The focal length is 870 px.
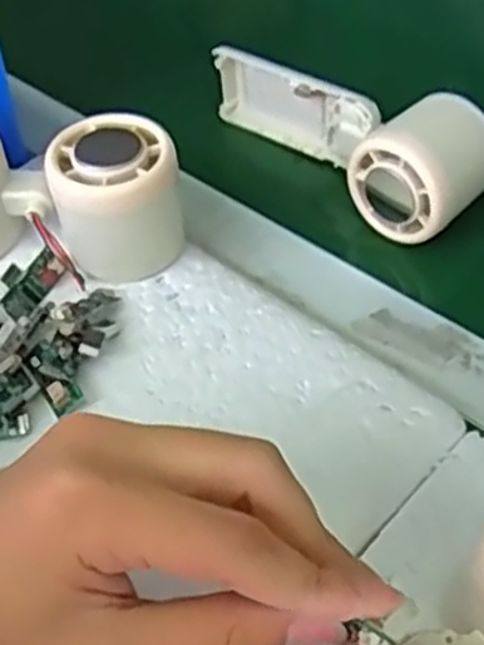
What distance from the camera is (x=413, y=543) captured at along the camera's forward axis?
1.025 feet

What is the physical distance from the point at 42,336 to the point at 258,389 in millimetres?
98

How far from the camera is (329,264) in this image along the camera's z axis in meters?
0.421

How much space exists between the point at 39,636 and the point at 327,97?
31.3cm

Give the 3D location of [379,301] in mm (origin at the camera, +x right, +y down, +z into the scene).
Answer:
(64, -9, 402)

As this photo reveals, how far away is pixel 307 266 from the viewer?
423 millimetres

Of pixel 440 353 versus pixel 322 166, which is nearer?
pixel 440 353

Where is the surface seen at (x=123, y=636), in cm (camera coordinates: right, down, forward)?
(-3.2, 8.5, 23.2)

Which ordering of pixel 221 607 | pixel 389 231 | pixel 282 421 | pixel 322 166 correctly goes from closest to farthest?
1. pixel 221 607
2. pixel 282 421
3. pixel 389 231
4. pixel 322 166

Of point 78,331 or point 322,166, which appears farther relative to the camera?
point 322,166

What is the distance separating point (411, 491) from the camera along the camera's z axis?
0.327m

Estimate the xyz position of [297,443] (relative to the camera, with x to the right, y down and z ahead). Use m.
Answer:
(0.023, 0.049, 0.345)

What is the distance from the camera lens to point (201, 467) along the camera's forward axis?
0.236m

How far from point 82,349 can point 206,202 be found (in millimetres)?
119

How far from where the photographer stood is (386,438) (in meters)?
0.342

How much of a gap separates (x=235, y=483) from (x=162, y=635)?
0.149 ft

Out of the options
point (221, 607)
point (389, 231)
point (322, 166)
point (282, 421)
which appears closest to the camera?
point (221, 607)

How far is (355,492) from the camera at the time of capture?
12.93 inches

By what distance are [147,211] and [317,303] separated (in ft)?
0.300

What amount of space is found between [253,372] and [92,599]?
0.156 metres

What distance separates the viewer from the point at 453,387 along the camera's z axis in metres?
0.371

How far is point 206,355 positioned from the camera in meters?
0.375

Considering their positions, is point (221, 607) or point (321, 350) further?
point (321, 350)
